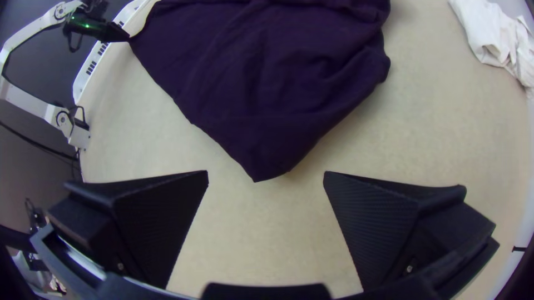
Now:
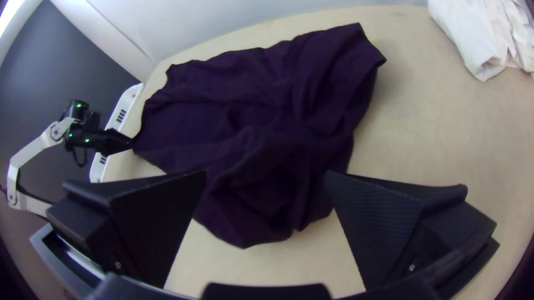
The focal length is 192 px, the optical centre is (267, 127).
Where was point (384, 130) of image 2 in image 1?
[393, 53]
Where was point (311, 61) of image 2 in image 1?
out of view
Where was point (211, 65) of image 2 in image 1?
out of view
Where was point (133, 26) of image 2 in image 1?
out of view
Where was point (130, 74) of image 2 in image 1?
out of view
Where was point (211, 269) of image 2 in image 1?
[194, 156]
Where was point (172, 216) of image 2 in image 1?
on the gripper
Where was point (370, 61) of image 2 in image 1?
out of view
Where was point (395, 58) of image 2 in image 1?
[410, 12]
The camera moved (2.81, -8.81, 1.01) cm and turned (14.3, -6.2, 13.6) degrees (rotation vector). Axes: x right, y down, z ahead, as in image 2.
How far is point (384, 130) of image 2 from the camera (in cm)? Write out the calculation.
In image 1: (393, 53)
Lens distortion: too large to triangulate
Depth by eye ~ 18.7 cm
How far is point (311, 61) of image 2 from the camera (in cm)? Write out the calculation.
In image 1: out of view, so can't triangulate
Depth by eye ~ 19.4 cm
